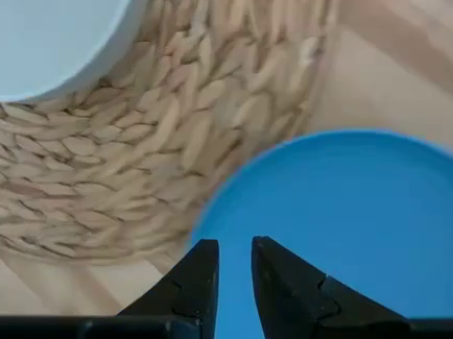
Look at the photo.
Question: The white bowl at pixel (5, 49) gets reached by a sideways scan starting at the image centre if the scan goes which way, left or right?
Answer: left

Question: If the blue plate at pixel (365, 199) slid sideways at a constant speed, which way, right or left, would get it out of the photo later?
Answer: left

